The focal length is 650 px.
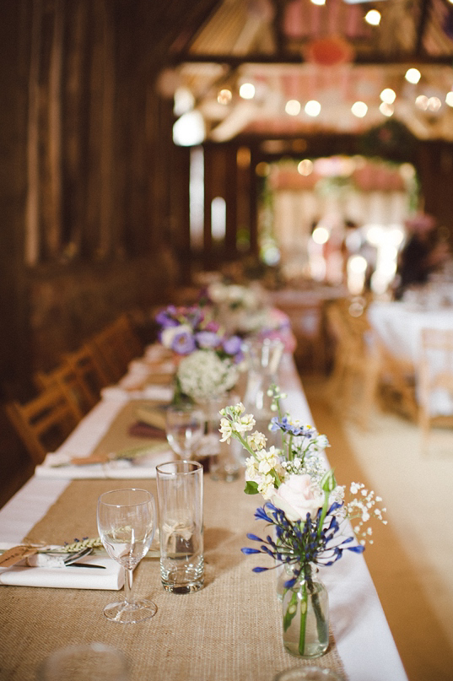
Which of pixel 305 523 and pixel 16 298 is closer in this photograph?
pixel 305 523

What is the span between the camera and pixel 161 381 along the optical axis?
2.97 m

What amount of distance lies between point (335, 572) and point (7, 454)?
3014 millimetres

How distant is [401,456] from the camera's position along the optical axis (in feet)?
14.7

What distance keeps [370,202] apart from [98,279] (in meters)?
11.9

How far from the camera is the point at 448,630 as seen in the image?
243 cm

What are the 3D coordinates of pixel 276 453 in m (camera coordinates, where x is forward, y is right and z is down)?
(1.04, 0.08, 0.18)

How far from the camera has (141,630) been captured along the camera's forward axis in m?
1.02

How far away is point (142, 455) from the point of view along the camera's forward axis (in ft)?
5.84

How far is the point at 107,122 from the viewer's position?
6.30 metres

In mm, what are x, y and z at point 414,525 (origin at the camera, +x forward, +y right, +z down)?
(3356, 969, 952)

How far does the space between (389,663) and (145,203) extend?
7.86 metres

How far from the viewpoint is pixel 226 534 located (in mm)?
1355

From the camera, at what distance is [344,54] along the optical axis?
7160 millimetres

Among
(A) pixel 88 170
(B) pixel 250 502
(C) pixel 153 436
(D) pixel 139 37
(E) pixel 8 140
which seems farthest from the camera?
(D) pixel 139 37

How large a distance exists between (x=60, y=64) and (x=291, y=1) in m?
6.49

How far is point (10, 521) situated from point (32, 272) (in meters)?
2.95

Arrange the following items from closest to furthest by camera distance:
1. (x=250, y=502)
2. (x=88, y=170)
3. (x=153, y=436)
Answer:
(x=250, y=502) → (x=153, y=436) → (x=88, y=170)

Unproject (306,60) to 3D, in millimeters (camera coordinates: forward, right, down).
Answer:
(9120, 1119, -3910)

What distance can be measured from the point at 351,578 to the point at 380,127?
10.6 m

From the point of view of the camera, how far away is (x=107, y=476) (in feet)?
5.47

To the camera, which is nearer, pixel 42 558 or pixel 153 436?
pixel 42 558
